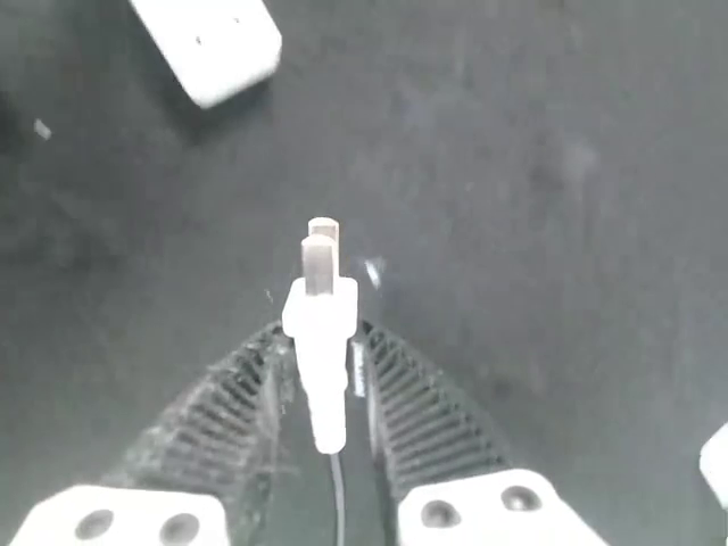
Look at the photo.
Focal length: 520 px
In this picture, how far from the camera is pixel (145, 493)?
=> about 7.3 cm
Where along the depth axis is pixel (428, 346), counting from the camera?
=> about 18.0 cm
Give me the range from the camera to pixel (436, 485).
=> about 7.7 cm
